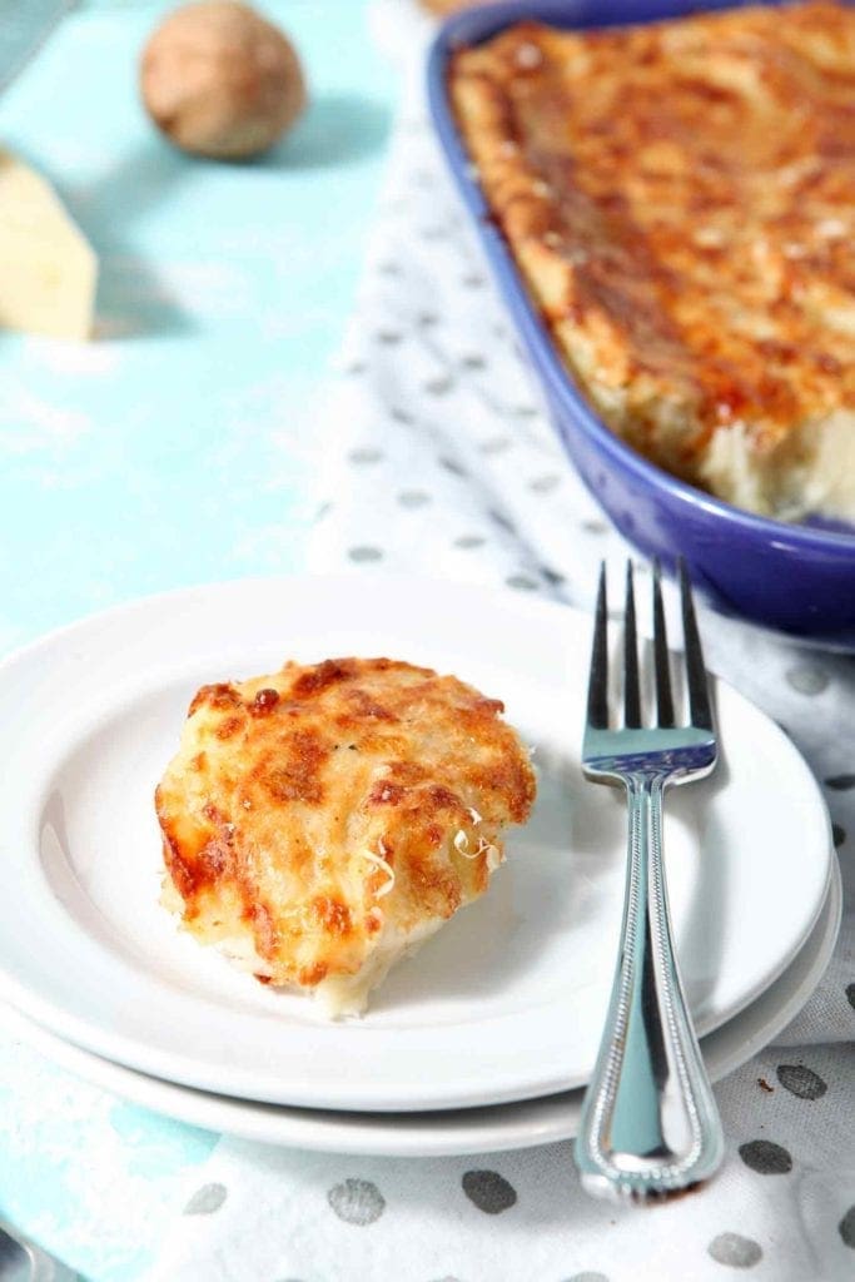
- object width the fork tine at (x=694, y=656) (mm): 4
- the golden brown cheese crust at (x=336, y=810) width estimate (mm): 82
- closer to camera (the fork tine at (x=694, y=656) vs the silver fork at (x=647, y=992)): silver fork
